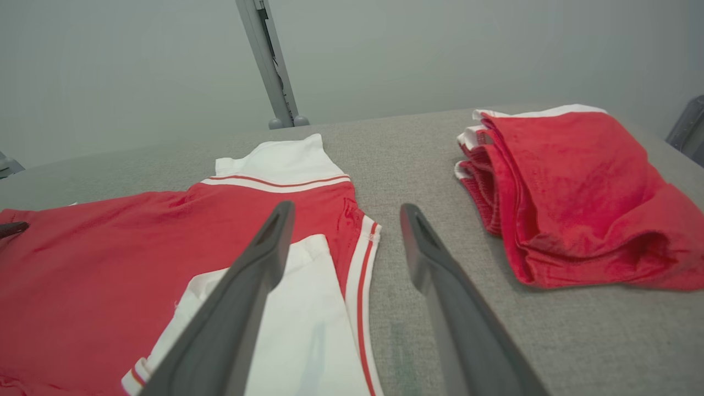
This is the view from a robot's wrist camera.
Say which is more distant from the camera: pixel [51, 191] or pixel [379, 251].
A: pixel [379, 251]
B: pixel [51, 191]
B
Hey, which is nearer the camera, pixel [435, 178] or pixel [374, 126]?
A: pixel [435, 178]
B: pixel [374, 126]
A
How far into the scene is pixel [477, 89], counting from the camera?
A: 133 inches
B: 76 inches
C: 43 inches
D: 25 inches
D
